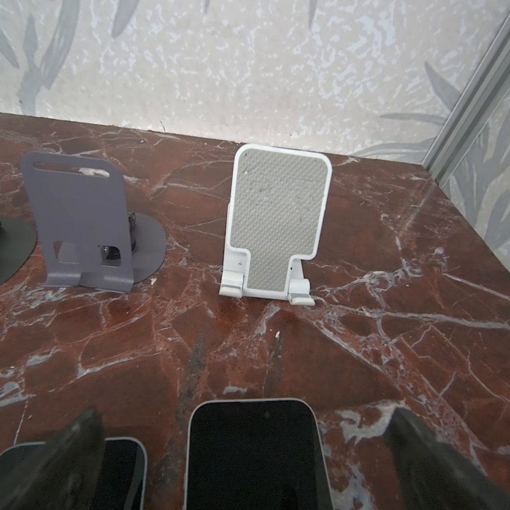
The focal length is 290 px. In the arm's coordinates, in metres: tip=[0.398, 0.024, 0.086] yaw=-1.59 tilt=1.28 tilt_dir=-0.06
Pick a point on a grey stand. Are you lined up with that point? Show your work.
Grey stand: at (103, 248)
Where the gripper would land if lowered vertically: (222, 474)
Offset right in the picture ≈ -0.087 m
Offset up in the picture ≈ 0.113 m
Picture right, in the arm's axes = (cos(yaw), sin(yaw)) = (cos(-1.59), sin(-1.59)) = (-0.019, -1.000)
Picture up, in the arm's axes = (-sin(yaw), cos(yaw)) = (1.000, -0.019)
Move = offset right × picture right + offset up × picture up = -0.087 × (-0.019, -1.000) + 0.113 × (1.000, -0.019) = (0.115, 0.085) m
New position = tip + move = (0.398, 0.024) + (0.115, 0.085) = (0.513, 0.109) m
Distance to move = √(0.115² + 0.085²) = 0.143 m
Lined up (within 0.02 m)? 0.143 ≥ 0.02, so no
